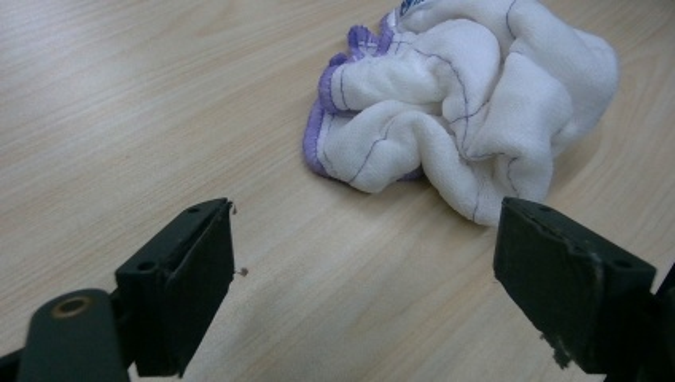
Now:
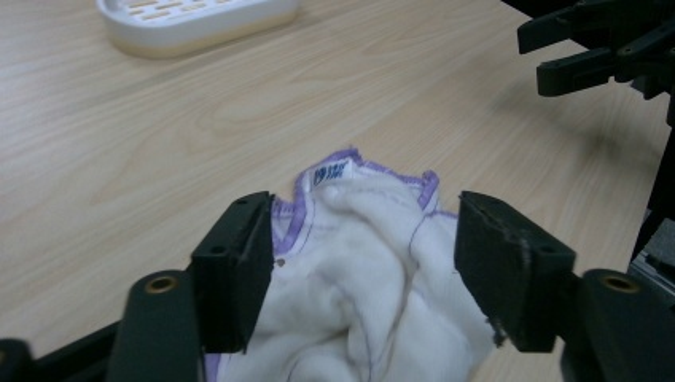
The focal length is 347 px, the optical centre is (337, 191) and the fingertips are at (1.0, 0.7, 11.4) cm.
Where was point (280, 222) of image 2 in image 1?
[368, 50]
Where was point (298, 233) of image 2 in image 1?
[387, 50]
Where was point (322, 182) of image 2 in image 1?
[409, 9]
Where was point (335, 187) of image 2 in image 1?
[421, 9]
